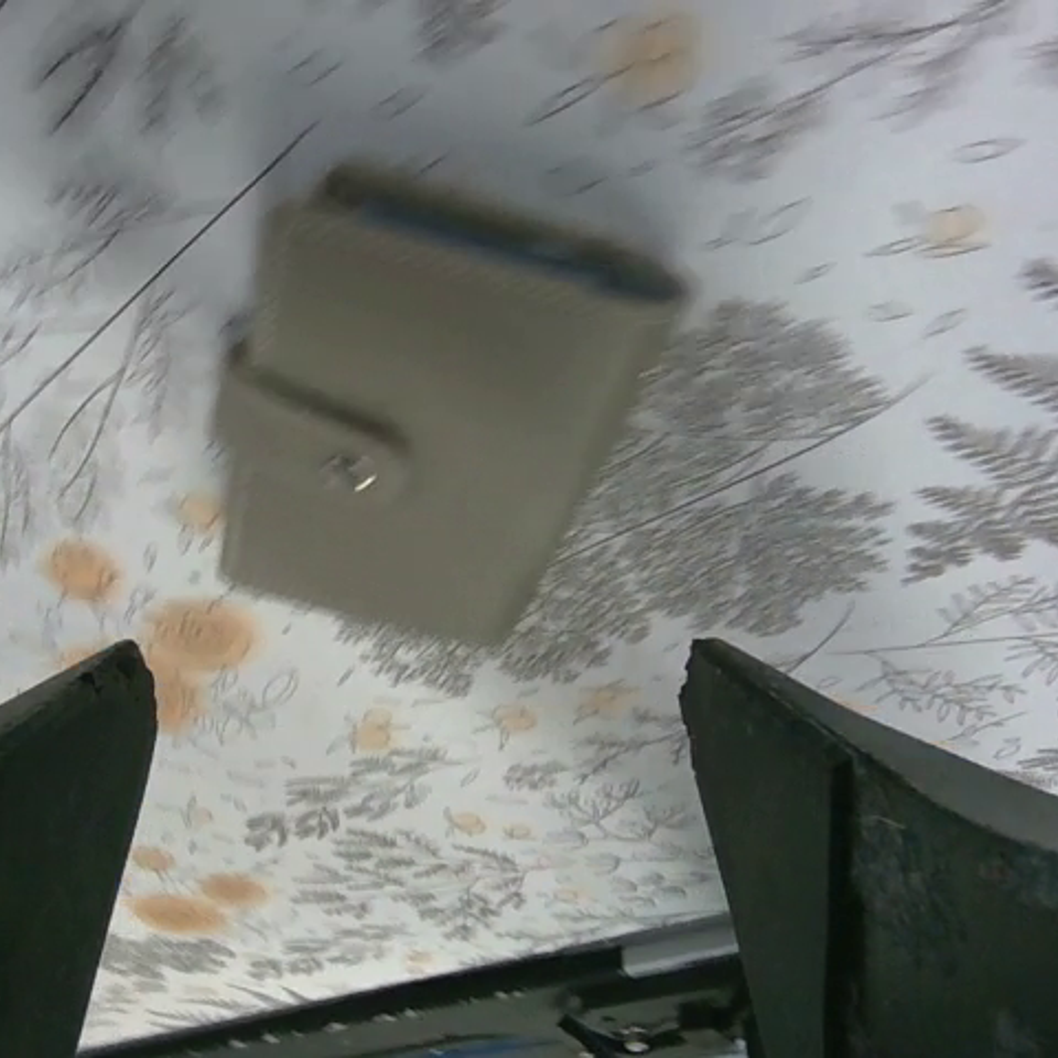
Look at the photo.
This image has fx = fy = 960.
<question>Would a ruler show the card holder at (463,325) as wider than 6cm? True or false?</question>
<answer>True.</answer>
